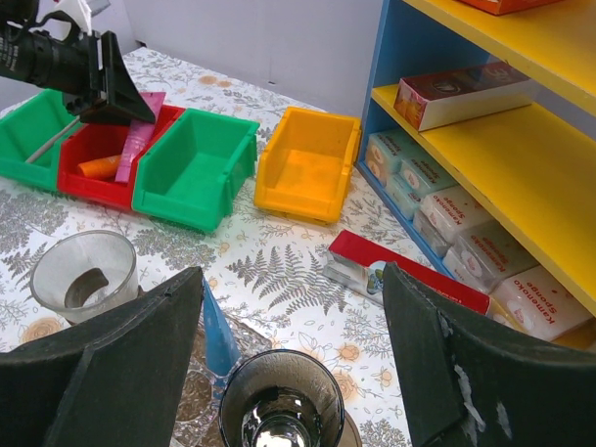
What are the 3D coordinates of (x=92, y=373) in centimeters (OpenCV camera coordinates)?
(-3.8, 2.7, 6.9)

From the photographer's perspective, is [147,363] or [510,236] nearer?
[147,363]

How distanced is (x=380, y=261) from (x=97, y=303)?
0.968ft

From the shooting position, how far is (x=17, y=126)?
56.9 centimetres

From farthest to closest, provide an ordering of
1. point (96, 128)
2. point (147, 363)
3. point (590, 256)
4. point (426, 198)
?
point (96, 128) > point (426, 198) > point (590, 256) > point (147, 363)

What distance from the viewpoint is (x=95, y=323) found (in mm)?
89

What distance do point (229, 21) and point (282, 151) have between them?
1.187 ft

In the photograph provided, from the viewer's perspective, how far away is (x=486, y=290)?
1.416 ft

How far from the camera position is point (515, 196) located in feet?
1.282

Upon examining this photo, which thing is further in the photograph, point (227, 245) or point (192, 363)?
point (227, 245)

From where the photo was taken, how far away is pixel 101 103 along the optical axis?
47.0cm

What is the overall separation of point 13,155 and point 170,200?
0.280 m

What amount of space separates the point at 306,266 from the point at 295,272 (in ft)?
0.058

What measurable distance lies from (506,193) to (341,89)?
43.7 centimetres

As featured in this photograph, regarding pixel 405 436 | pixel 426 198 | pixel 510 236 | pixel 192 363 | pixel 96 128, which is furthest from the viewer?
pixel 96 128

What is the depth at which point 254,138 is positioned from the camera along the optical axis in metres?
0.560

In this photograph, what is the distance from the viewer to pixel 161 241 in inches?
20.28

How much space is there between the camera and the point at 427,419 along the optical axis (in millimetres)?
100

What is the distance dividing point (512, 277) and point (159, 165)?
463 mm

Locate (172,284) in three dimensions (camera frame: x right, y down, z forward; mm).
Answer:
(-39, 19, 120)

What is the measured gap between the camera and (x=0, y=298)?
0.445 metres

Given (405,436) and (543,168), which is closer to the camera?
(405,436)

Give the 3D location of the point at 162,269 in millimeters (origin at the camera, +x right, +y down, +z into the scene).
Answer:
(-171, 58, 483)
